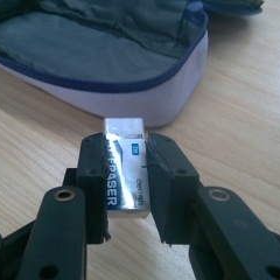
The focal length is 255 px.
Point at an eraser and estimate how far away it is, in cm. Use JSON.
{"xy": [124, 169], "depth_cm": 8.9}
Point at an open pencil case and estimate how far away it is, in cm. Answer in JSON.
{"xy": [161, 96], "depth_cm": 15.2}
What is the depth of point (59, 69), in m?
0.21
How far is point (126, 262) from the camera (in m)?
0.12
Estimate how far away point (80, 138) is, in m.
0.18
